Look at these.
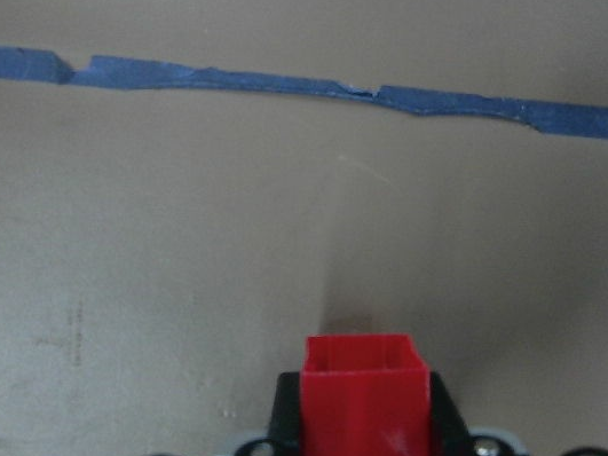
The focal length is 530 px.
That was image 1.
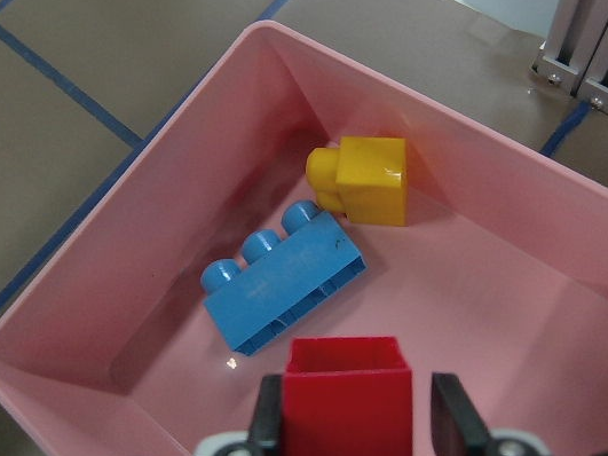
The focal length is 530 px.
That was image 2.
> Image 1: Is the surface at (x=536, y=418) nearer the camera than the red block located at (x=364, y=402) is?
nope
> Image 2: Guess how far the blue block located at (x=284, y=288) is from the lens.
12.5in.
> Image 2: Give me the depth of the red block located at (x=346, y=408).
Around 5.1in.
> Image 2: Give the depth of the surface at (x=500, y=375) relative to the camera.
Looks like 12.1in.
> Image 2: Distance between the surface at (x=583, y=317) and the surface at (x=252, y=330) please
roughly 7.6in
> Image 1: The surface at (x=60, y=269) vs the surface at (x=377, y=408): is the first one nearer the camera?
nope
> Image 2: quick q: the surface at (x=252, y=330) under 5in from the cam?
nope
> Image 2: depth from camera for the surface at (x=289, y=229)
Roughly 13.5in.
